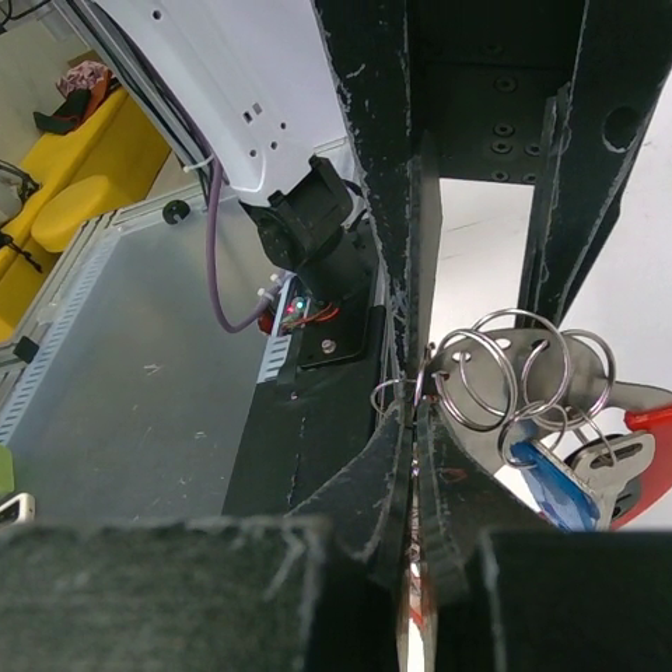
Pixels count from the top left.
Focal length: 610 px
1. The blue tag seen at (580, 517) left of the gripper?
No
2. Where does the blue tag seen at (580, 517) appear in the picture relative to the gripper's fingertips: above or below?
Below
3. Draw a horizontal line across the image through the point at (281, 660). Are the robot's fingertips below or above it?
Above
